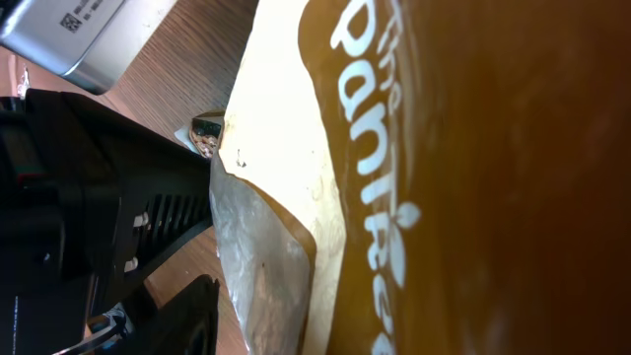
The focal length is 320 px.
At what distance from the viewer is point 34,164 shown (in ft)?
0.248

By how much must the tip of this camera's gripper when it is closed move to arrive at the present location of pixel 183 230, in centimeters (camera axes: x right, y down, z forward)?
(-5.6, -1.1, 4.4)

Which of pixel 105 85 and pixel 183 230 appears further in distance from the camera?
pixel 183 230

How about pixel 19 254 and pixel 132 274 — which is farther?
pixel 132 274

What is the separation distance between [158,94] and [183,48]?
0.180 ft

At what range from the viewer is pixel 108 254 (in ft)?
0.291

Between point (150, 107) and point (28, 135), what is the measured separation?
0.189 metres

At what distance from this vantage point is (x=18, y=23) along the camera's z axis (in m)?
0.073

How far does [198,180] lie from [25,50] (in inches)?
2.75

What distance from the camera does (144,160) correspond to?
0.107 metres

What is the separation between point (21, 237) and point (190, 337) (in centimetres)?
4.2

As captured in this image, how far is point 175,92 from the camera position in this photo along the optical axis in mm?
228

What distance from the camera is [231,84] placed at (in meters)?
0.183

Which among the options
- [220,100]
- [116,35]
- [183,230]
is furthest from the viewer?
[220,100]

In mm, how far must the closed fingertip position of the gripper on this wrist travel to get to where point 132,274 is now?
67

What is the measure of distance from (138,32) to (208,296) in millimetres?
79

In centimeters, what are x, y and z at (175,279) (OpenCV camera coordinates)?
(-13.3, 10.0, 30.6)

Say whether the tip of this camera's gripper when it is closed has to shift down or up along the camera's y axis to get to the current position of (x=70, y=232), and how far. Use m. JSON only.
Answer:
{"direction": "up", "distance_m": 0.022}

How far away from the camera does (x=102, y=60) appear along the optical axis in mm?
88

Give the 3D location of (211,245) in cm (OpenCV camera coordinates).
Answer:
(-7.7, 5.2, 24.2)

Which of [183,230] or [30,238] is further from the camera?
[183,230]

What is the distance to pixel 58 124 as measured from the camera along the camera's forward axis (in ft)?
0.314

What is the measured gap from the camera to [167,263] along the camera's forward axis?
0.309m

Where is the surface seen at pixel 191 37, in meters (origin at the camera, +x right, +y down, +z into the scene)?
(-0.076, -0.087, 0.201)

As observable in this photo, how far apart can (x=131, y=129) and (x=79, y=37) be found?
0.047m

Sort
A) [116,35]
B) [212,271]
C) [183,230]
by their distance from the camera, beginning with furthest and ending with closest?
[212,271], [183,230], [116,35]

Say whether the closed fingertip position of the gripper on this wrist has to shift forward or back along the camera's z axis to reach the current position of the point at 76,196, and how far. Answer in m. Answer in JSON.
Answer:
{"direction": "back", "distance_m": 0.021}
